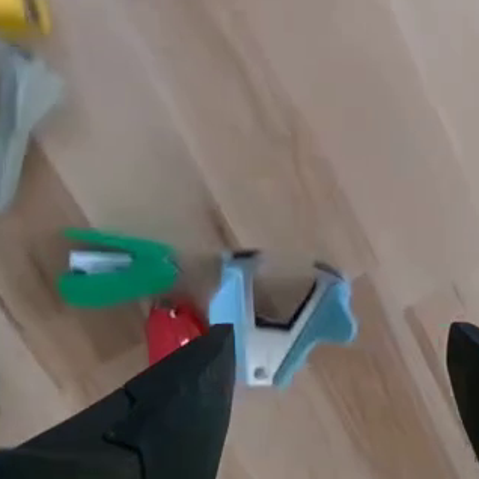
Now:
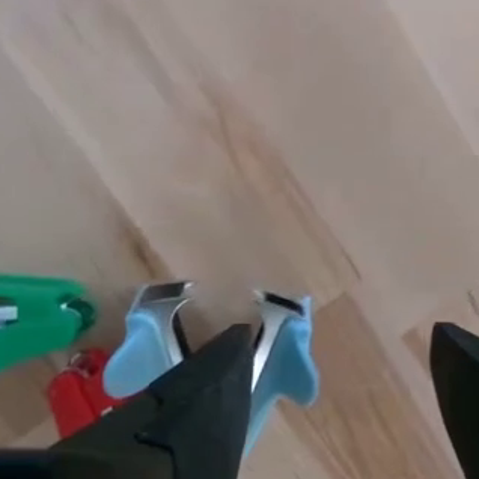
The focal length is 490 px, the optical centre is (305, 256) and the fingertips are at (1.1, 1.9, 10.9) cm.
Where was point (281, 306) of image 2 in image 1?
[327, 273]
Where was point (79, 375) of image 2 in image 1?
[168, 314]
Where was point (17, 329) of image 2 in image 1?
[128, 273]
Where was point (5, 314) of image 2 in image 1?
[122, 261]
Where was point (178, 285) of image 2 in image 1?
[257, 250]
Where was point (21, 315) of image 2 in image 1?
[135, 263]
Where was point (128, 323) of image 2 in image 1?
[224, 273]
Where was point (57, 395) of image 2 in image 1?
[151, 328]
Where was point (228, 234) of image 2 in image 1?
[287, 219]
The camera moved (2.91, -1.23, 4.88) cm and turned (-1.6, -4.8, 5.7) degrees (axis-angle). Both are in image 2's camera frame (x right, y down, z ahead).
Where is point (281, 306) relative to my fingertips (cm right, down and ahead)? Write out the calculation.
In image 1: (327, 273)
Lens distortion: small
Without the rotation = (327, 273) rotated by (1.6, 4.8, -5.7) degrees = (369, 255)
Parallax in x = 369 - 281 = 88 px
Pixels from centre = 369 - 305 = 64 px
Depth = (focal length * move right - pixels from centre * move ahead) / parallax = (490 * 2.91 - 64 * 4.88) / 88 = (1425.9 - 312.32) / 88 = 1113.58 / 88 = 12.7 cm
Right of the camera = (x - centre x) * depth / focal length = (281 - 305) * 12.7 / 490 = -0.6 cm
Down from the camera = (y - centre y) * depth / focal length = (306 - 256) * 12.7 / 490 = 1.3 cm
From the fingertips = (right, down, depth) - fingertips = (-0.6, 1.3, 12.7) - (1.1, 1.9, 10.9) = (-1.7, -0.6, 1.8) cm
Between the fingers? no
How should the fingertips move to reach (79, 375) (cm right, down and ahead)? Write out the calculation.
In image 1: (168, 314)
Lens distortion: small
Without the rotation = (168, 314) rotated by (1.6, 4.8, -5.7) degrees = (217, 310)
Parallax in x = 217 - 79 = 138 px
Pixels from centre = 217 - 305 = -88 px
Depth = (focal length * move right - pixels from centre * move ahead) / parallax = (490 * 2.91 - (-88) * 4.88) / 138 = (1425.9 - (-429.44)) / 138 = 1855.34 / 138 = 13.4 cm
Right of the camera = (x - centre x) * depth / focal length = (79 - 305) * 13.4 / 490 = -6.2 cm
Down from the camera = (y - centre y) * depth / focal length = (375 - 256) * 13.4 / 490 = 3.3 cm
From the fingertips = (right, down, depth) - fingertips = (-6.2, 3.3, 13.4) - (1.1, 1.9, 10.9) = (-7.3, 1.4, 2.5) cm
Between the fingers? no
